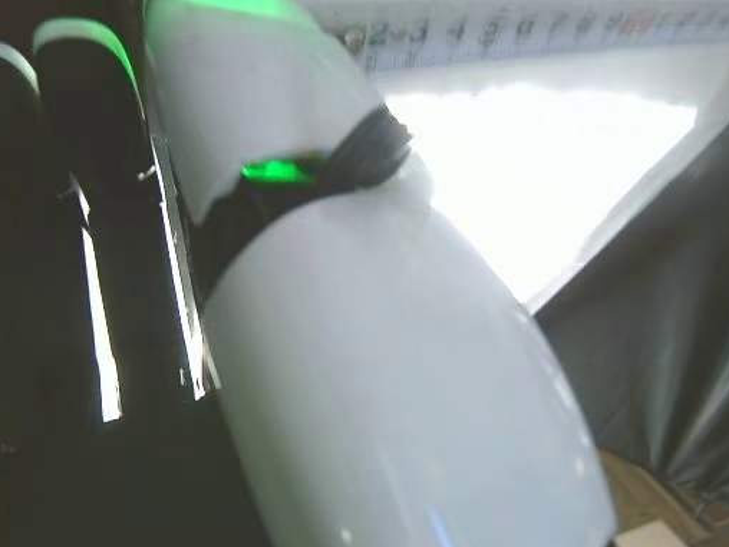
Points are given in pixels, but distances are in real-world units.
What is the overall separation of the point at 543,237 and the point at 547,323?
32.6 cm

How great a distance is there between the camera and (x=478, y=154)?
0.406 metres

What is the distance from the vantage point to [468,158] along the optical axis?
40.5 cm

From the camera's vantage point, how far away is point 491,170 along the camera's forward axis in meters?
0.429

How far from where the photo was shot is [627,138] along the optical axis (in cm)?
47.7

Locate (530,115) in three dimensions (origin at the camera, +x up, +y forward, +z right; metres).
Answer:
(0.131, 0.400, 0.137)

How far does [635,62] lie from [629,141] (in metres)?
0.098

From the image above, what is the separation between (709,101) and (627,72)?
144 millimetres

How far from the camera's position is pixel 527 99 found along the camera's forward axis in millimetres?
387

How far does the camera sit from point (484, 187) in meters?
0.443

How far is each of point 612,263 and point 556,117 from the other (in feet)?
1.289

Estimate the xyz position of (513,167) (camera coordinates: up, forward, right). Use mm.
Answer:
(97, 438, 136)

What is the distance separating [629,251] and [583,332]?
169mm

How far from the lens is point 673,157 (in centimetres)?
53.5

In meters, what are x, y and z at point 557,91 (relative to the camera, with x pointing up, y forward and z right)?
(0.148, 0.394, 0.157)

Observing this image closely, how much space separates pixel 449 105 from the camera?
0.360m

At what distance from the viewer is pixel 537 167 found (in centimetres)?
45.1
